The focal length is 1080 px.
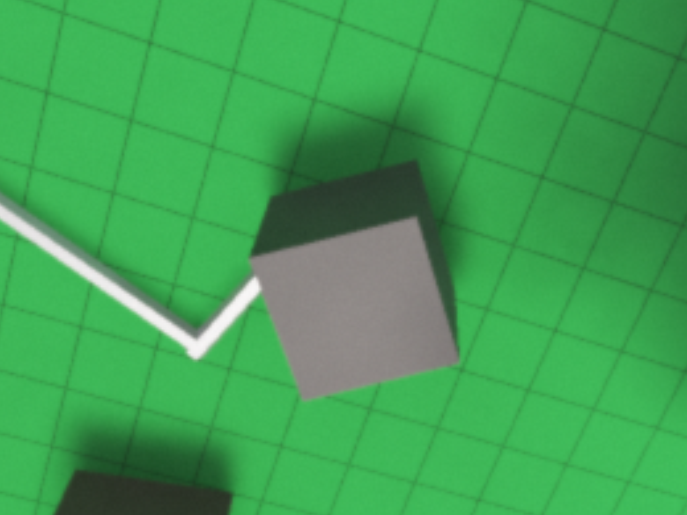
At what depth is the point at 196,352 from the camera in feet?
0.688

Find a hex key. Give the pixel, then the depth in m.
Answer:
(64, 246), 0.203 m

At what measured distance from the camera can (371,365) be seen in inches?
7.14

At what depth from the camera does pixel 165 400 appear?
0.219 metres

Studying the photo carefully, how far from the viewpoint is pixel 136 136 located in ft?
0.646

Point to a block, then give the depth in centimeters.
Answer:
[358,281], 17.5 centimeters

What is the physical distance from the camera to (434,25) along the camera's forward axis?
0.185 metres
